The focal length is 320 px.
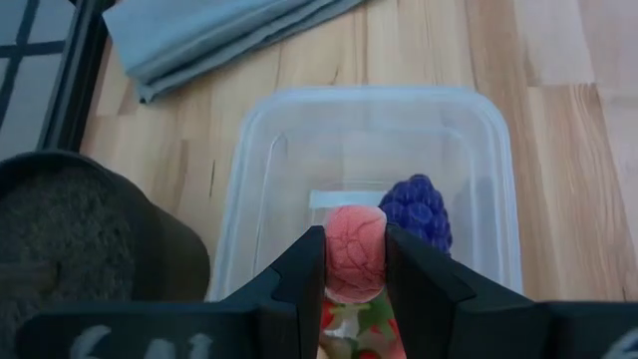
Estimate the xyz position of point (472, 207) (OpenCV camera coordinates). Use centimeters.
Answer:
(7.2, 1.2, 15.5)

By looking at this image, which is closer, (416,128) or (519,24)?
(416,128)

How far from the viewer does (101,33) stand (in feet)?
0.997

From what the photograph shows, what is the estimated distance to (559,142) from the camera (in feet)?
0.706

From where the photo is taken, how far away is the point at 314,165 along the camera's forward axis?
0.784 feet

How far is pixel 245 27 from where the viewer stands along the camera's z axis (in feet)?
0.861

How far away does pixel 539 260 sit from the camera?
198 millimetres

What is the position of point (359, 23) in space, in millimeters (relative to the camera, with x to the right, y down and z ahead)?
(31, -132, 267)

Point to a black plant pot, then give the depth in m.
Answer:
(80, 229), 0.161 m

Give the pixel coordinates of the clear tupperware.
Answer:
(299, 131)

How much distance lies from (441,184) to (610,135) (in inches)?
4.51

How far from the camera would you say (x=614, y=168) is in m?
0.205

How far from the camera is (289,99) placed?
15.8 cm

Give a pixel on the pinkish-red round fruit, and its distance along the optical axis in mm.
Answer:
(356,244), 98 mm

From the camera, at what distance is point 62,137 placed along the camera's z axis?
10.46 inches

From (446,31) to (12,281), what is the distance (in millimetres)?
305

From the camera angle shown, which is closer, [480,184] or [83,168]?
[480,184]

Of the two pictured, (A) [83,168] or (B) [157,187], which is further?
(B) [157,187]

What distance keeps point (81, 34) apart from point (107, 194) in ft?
0.746

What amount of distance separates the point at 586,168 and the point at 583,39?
9.9 cm
